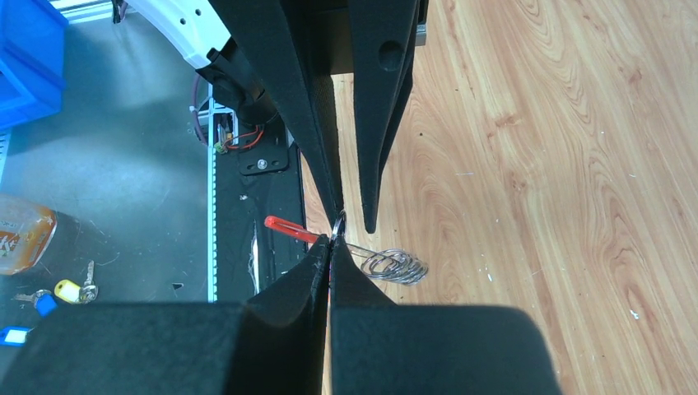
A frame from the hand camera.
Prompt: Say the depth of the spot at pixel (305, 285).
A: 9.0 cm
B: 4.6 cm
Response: A

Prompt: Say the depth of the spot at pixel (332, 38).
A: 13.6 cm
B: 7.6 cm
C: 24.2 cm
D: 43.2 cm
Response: A

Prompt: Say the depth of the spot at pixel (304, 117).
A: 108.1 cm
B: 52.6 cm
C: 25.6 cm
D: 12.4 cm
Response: D

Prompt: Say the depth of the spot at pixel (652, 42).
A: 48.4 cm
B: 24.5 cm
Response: A

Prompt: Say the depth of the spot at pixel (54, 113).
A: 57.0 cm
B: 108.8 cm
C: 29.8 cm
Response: A

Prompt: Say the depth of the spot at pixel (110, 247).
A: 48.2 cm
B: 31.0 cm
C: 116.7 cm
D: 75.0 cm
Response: A

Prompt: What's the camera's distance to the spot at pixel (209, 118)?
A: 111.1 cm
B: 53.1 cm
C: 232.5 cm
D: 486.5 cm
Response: B

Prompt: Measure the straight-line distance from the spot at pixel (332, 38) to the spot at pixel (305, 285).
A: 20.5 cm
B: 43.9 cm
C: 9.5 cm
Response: C

